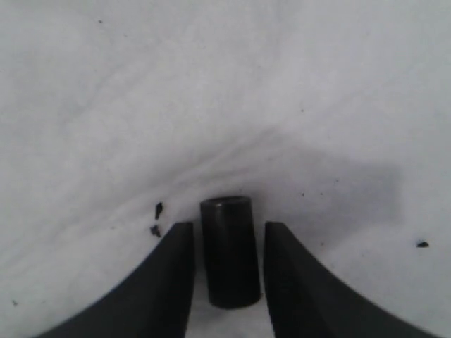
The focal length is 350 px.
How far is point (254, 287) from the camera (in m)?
0.11
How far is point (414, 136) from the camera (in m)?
0.14
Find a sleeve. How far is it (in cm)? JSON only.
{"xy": [230, 261], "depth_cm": 10.8}
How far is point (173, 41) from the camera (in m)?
0.12
